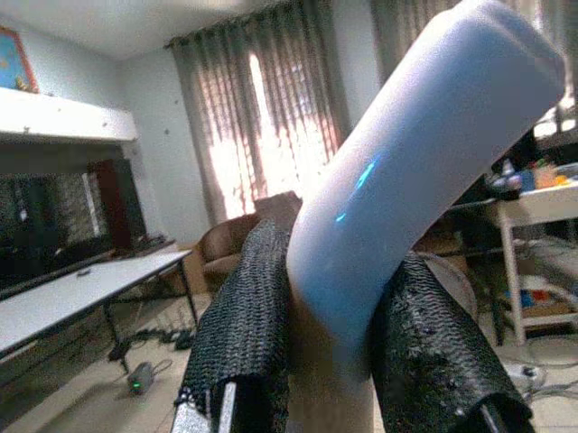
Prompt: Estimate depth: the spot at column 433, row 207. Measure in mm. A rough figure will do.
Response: about 65 mm

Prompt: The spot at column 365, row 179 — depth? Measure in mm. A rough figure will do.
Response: about 64 mm

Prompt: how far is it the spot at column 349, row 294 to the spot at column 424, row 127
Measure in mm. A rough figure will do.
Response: about 32 mm

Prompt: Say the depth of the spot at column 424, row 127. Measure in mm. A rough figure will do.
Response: about 61 mm

